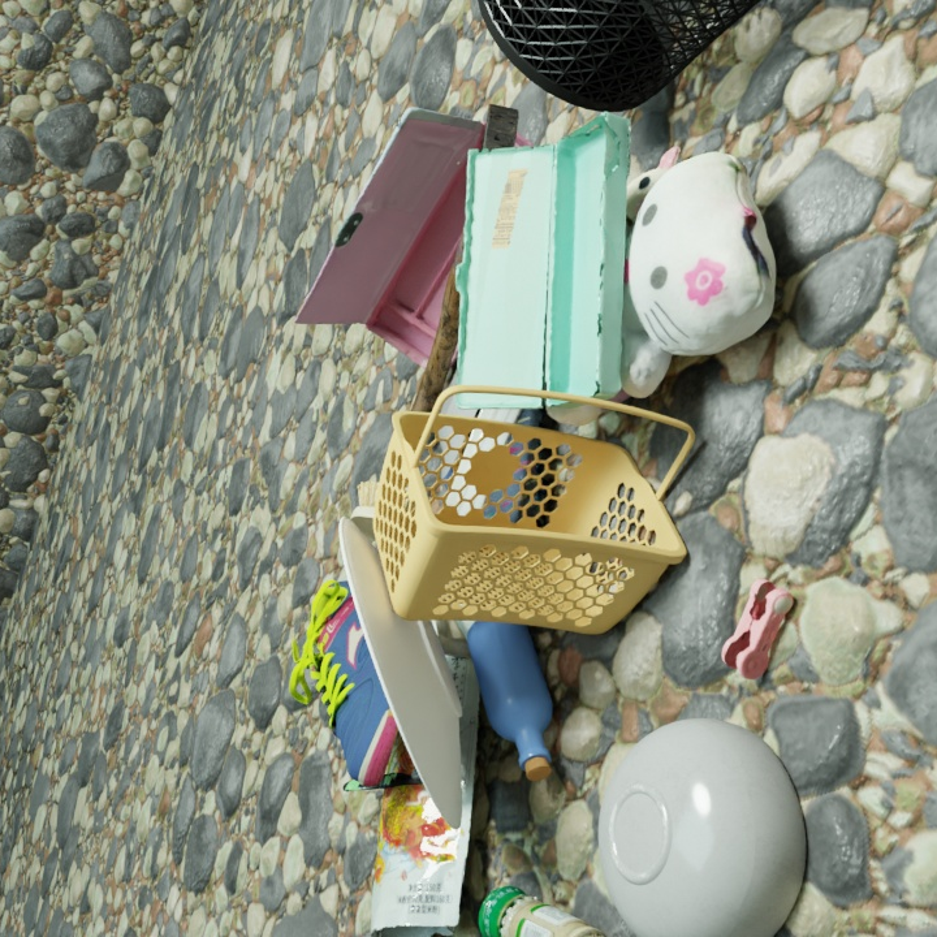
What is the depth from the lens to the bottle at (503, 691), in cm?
86.7
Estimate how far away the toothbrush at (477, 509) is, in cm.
101.3
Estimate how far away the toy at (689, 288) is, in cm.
79.6
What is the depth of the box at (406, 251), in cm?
104.4
